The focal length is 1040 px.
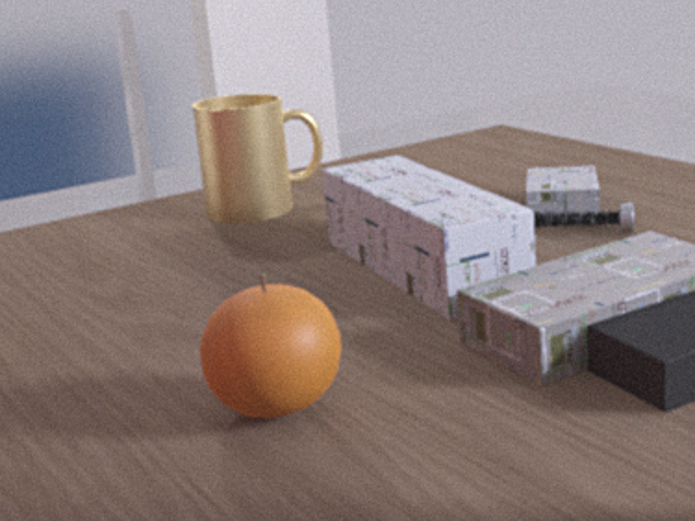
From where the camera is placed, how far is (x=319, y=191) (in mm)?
1093

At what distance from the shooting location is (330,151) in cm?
269.6

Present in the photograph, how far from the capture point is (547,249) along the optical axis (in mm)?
852

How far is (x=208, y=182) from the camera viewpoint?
1012mm

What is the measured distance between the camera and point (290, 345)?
0.584m

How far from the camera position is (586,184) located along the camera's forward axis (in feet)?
3.023

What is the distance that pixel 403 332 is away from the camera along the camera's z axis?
71.8cm

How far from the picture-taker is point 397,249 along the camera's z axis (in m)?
0.787

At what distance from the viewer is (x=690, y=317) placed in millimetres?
611
